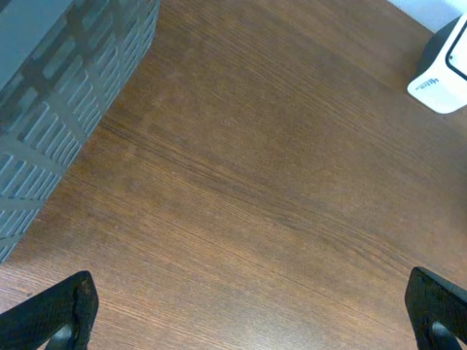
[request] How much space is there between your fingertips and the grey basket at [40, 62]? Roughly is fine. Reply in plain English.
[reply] Around 0.15 meters to the grey basket.
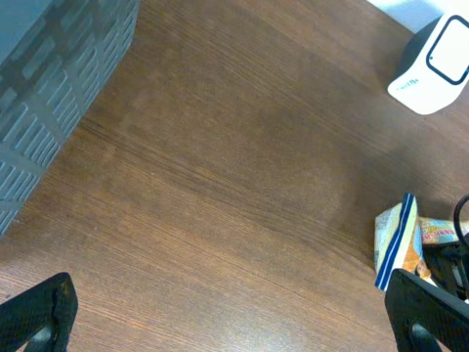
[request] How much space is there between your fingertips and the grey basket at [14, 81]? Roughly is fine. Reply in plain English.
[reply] Around 0.16 meters to the grey basket.
